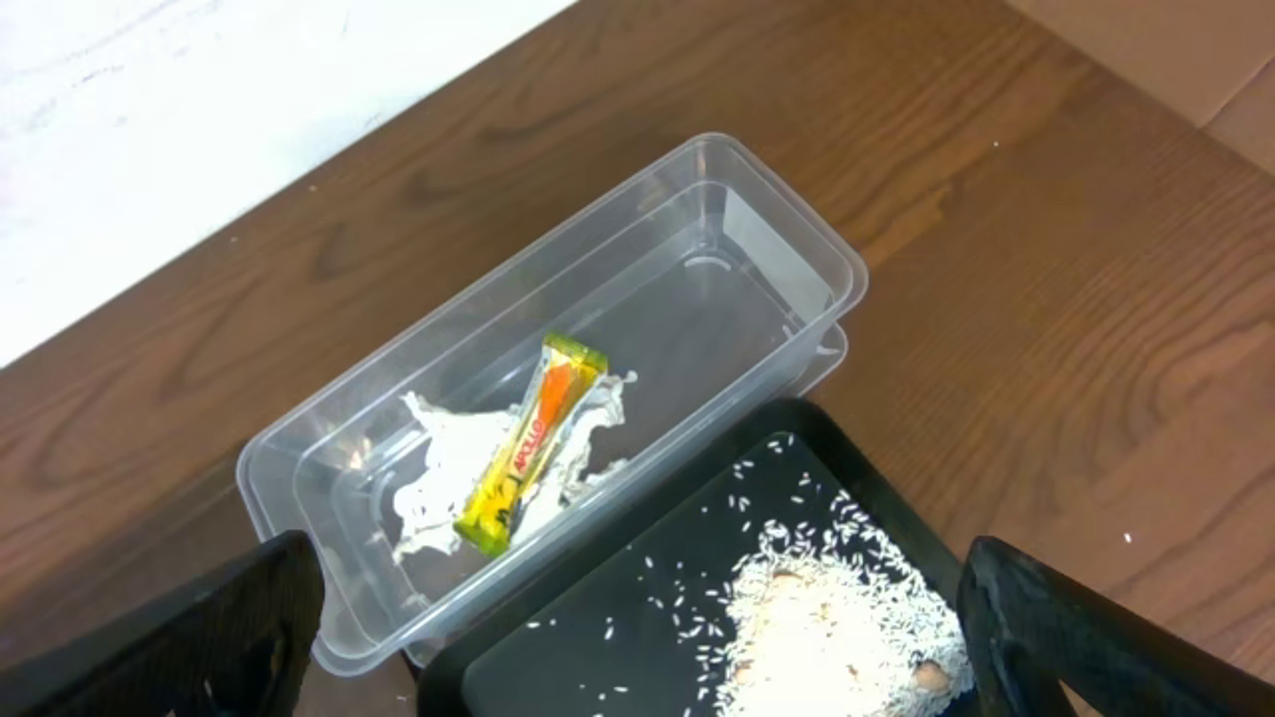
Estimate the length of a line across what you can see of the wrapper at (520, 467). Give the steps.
Real span ~ 13.5 cm
Endpoints: (480, 550), (581, 344)
Span in pixels = sqrt((581 - 480)**2 + (550 - 344)**2) = 229 px
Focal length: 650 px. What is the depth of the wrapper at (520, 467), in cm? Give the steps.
Depth = focal length * real span / span in pixels = 650 * 13.5 / 229 = 38.3 cm
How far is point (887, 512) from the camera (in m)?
0.373
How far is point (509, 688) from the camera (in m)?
0.365
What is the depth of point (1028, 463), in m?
0.381
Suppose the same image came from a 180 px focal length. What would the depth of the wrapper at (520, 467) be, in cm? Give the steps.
Depth = focal length * real span / span in pixels = 180 * 13.5 / 229 = 10.6 cm
